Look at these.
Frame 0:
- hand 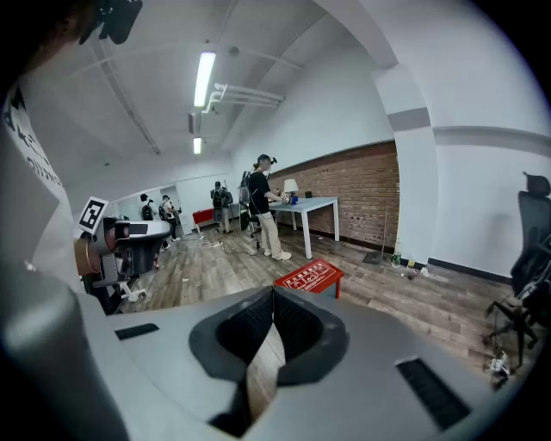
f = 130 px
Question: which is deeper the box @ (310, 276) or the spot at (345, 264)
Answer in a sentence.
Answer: Of the box @ (310, 276) and the spot at (345, 264), the more distant from the viewpoint is the spot at (345, 264).

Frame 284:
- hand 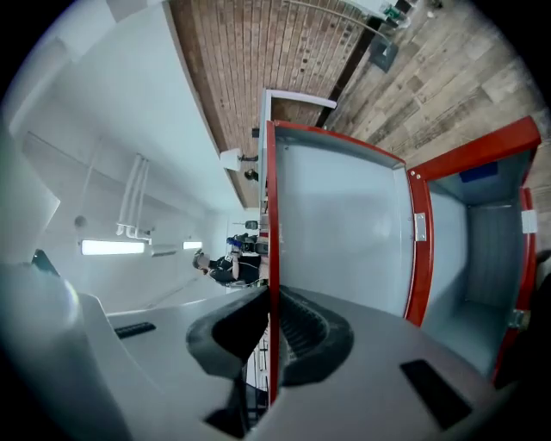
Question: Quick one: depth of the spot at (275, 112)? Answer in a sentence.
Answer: Seen from the camera, the spot at (275, 112) lies at a depth of 1.20 m.

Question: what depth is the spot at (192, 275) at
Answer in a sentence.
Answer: Along the camera's viewing axis, the spot at (192, 275) is 4.30 m out.

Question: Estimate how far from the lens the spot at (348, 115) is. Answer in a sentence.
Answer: The spot at (348, 115) has a depth from the camera of 0.86 m.

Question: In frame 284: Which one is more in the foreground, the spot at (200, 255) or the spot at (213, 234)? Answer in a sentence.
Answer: The nearer to the camera, of the spot at (200, 255) and the spot at (213, 234), is the spot at (200, 255).

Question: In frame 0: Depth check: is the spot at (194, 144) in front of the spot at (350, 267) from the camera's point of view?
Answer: No.

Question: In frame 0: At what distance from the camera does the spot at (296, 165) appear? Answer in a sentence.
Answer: Measured from the camera, the spot at (296, 165) is 2.47 m away.

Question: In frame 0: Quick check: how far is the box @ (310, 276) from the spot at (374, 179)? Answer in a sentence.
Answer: A straight line from the box @ (310, 276) to the spot at (374, 179) would be 1.55 m long.

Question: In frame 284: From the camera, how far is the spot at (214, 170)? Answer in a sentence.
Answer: The camera is separated from the spot at (214, 170) by 2.20 m.

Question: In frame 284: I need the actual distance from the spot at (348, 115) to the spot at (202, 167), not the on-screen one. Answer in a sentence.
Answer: The 3D distance between the spot at (348, 115) and the spot at (202, 167) comes to 2.29 m.

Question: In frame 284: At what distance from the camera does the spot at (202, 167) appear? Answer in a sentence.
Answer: The camera sees the spot at (202, 167) at a depth of 2.07 m.

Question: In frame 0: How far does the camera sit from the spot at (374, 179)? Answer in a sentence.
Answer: Along the camera's viewing axis, the spot at (374, 179) is 1.39 m out.

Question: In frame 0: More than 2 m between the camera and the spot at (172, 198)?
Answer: Yes.

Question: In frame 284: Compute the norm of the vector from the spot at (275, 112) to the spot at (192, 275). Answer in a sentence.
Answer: As the crow flies, the spot at (275, 112) to the spot at (192, 275) is 5.44 m.

